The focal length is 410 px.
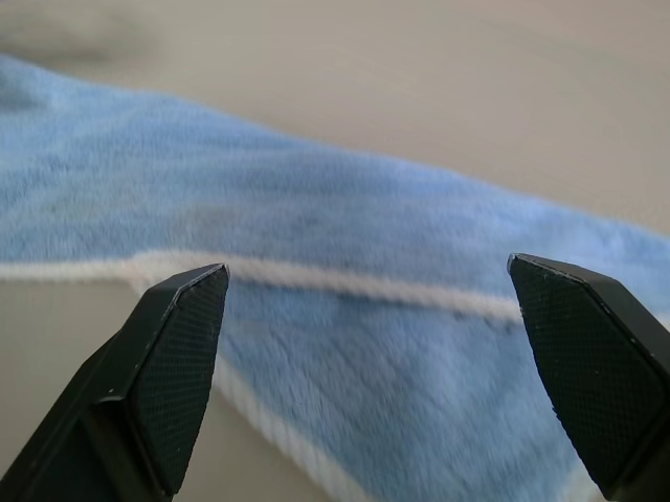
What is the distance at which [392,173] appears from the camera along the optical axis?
0.631 ft

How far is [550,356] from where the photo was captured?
0.279 ft

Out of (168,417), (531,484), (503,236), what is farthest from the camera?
(503,236)

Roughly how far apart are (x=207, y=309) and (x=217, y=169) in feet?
0.42

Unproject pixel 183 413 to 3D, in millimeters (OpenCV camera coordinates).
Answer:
(-26, 29, 73)

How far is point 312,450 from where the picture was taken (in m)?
0.13

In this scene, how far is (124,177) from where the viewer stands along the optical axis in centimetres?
20.4

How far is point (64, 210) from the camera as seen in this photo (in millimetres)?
190

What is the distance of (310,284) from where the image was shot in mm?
159

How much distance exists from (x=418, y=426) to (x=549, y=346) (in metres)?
0.06

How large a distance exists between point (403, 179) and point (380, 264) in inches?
1.97

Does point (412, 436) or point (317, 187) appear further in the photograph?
point (317, 187)

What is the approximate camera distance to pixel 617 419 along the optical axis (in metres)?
0.07

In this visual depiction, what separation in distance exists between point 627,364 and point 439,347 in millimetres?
80

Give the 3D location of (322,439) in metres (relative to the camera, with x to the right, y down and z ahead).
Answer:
(-0.002, 0.059, 0.128)

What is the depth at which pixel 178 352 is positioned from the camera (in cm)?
7.1

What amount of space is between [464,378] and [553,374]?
53 millimetres

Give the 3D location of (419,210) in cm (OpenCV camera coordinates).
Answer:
(3.8, -1.7, 17.8)

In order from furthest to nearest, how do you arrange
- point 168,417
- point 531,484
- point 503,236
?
point 503,236 → point 531,484 → point 168,417

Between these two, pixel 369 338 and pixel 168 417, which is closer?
pixel 168 417

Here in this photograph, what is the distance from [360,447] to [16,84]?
268 mm

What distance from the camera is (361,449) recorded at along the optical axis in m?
0.13
